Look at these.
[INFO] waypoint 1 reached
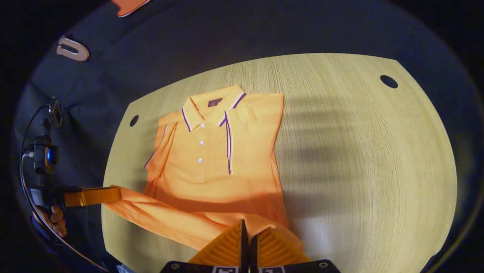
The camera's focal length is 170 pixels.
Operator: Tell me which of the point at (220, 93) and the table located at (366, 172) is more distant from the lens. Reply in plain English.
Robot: From the camera's viewpoint, the farther of the point at (220, 93) and the table located at (366, 172) is the point at (220, 93).
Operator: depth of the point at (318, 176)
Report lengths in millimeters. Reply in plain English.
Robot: Relative to the camera, the point at (318, 176) sits at a depth of 233 mm.
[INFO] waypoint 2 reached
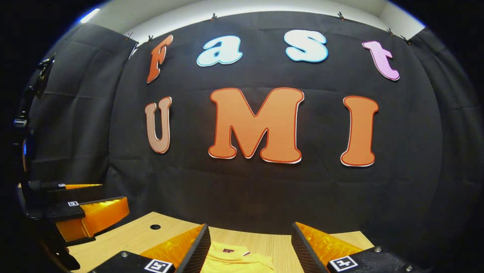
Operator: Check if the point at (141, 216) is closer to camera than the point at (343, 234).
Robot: Nope
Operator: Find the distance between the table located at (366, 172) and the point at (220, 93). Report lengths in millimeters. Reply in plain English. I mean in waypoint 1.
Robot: The vector from the table located at (366, 172) to the point at (220, 93) has a length of 369 mm.
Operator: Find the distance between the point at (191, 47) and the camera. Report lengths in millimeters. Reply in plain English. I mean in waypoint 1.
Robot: The camera is separated from the point at (191, 47) by 378 mm.
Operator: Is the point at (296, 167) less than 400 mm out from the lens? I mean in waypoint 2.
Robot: Nope
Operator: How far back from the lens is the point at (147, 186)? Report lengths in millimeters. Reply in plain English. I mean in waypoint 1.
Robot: Relative to the camera, the point at (147, 186) sits at a depth of 319 mm.
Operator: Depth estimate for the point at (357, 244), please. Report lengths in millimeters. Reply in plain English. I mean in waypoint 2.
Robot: Along the camera's viewing axis, the point at (357, 244) is 375 mm out.
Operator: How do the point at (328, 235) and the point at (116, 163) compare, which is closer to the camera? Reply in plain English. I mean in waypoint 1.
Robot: The point at (328, 235) and the point at (116, 163) differ in depth, and the closer of them is the point at (328, 235).
